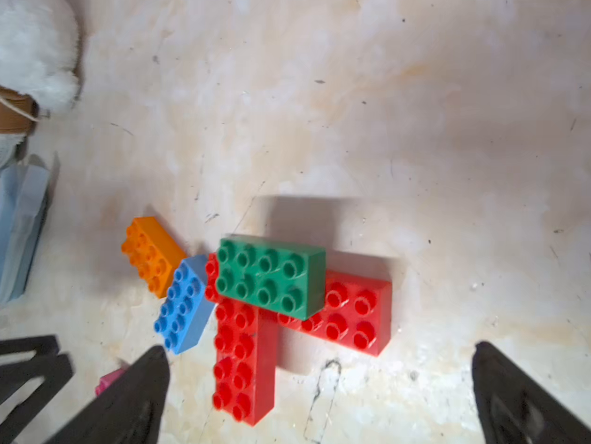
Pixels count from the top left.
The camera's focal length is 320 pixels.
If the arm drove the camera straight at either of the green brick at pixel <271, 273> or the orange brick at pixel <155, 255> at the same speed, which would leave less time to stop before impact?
The green brick
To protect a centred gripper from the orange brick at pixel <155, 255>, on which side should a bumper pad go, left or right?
Left
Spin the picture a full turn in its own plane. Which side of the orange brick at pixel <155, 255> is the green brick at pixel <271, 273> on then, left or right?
Right
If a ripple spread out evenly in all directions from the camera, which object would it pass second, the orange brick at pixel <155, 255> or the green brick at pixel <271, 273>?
The orange brick
